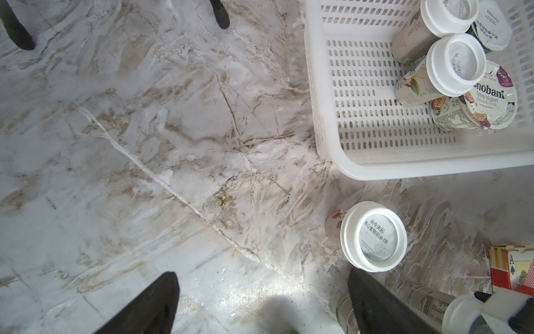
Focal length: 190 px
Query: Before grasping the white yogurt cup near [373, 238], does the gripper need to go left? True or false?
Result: False
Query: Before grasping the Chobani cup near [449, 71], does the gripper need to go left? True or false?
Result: False
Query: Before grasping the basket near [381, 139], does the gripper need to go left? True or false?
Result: False
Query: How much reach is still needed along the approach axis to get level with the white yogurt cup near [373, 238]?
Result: Estimated 3.6 in.
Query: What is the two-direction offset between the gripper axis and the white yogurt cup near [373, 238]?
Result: It's 4.8 in to the right and 2.6 in down in the gripper's frame.
